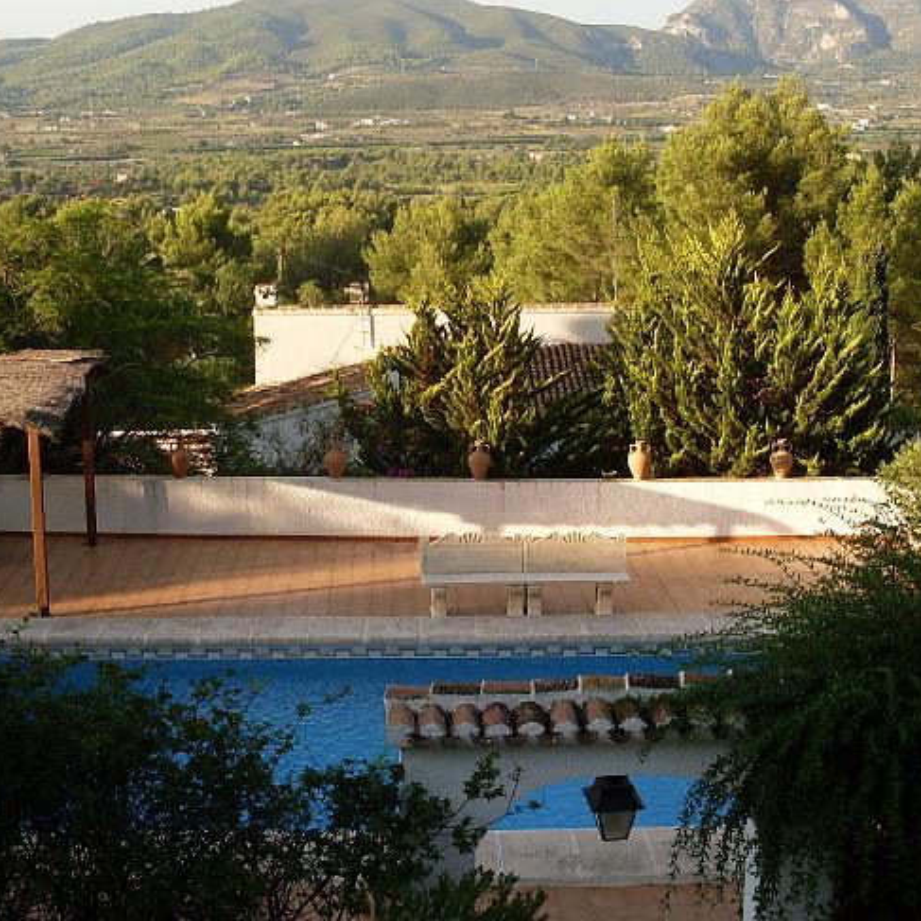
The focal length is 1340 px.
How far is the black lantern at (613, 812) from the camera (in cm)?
527.7
